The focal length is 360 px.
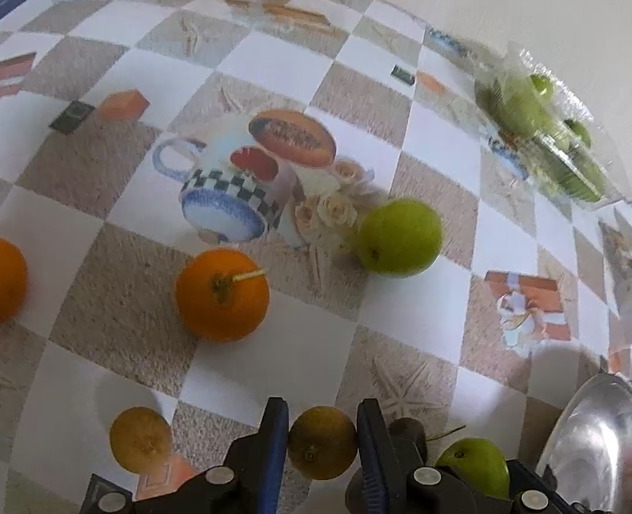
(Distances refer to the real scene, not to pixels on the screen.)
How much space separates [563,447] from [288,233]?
24.2 cm

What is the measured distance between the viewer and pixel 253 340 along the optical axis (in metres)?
0.15

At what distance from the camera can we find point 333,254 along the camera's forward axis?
18.2cm

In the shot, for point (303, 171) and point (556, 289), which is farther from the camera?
point (556, 289)

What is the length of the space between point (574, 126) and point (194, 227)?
1.393 ft

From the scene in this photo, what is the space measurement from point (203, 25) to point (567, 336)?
368 mm

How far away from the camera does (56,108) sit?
162 mm

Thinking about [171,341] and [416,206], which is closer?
[171,341]

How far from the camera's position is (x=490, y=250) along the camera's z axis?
0.22 meters

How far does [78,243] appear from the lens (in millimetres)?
141

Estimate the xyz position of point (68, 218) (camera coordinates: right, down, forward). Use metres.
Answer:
(-0.120, -0.024, 0.144)

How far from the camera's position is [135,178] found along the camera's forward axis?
0.534 ft

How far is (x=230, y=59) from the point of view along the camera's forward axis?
21.4 centimetres

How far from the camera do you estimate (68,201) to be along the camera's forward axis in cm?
14.7

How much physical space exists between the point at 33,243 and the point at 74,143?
0.06 meters

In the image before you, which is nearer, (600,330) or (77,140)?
(77,140)

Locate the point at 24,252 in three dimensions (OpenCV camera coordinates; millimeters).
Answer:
(-140, -9, 130)

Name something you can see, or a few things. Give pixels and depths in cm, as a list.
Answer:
- green mango [400,237]: 16.1 cm
- small brownish-yellow round fruit [322,451]: 10.4 cm
